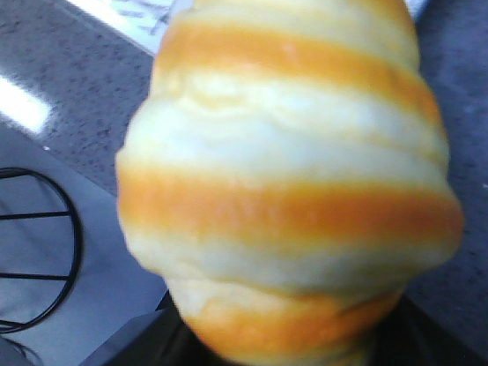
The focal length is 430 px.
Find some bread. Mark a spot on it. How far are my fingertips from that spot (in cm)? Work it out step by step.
Where the fingertips would meet: at (290, 312), depth ≈ 11.7 cm
Bread: at (286, 197), depth ≈ 6.9 cm
Ahead = object depth − fingertip depth = 6.9 − 11.7 = -4.8 cm
Right of the fingertips ≈ -0.2 cm
Down from the fingertips ≈ -3.1 cm
Total distance = √(ahead² + right² + down²) = √((-4.8)² + (-0.2)² + (-3.1)²) = 5.7 cm
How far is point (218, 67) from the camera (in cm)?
7.7
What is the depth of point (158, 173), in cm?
7.4
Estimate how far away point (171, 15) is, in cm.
23.2
